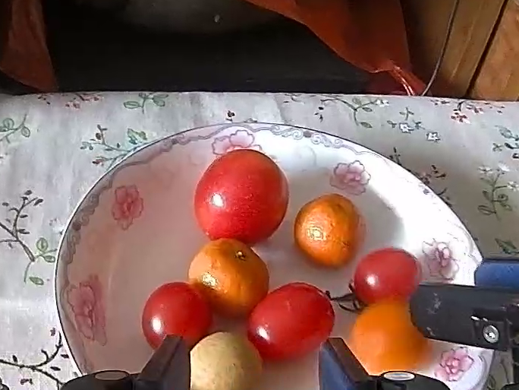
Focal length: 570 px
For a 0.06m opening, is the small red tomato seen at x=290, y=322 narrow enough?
yes
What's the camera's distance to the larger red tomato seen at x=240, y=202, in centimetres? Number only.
24.2
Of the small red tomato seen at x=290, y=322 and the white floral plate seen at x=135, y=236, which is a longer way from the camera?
white floral plate
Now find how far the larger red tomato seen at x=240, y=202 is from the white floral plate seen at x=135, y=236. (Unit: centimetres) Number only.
5.2
